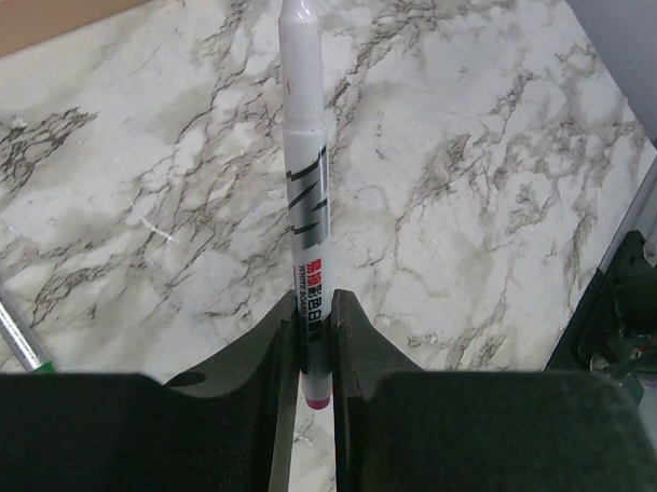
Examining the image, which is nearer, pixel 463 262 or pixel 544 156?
pixel 463 262

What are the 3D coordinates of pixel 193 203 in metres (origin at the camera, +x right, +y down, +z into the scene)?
(-0.084, -0.026, 0.264)

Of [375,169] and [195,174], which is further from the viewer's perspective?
[375,169]

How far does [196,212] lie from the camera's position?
0.264 m

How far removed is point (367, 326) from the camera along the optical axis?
0.354ft

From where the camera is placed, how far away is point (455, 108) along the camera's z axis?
0.391 metres

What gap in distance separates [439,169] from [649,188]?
1.175ft

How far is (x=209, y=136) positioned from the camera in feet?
0.909

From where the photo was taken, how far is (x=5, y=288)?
0.702 ft

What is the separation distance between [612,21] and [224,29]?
0.521m

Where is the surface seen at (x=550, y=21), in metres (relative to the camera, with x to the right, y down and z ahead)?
(0.267, -0.270, 0.497)

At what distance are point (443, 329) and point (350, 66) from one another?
0.225 m

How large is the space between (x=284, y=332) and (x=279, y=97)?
241mm

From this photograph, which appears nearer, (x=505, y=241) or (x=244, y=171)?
(x=244, y=171)

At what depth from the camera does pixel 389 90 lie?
35.7 cm

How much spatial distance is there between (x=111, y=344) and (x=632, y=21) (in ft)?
2.212

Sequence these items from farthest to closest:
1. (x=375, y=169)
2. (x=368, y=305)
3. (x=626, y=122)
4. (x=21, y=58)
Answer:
(x=626, y=122)
(x=375, y=169)
(x=368, y=305)
(x=21, y=58)

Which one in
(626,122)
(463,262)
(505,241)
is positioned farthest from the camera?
(626,122)

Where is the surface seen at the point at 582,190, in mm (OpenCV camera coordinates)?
(282, -62, 461)

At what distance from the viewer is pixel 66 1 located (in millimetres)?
228

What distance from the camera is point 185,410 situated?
43 mm

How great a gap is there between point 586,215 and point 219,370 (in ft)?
1.601

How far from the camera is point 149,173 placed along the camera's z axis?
256mm
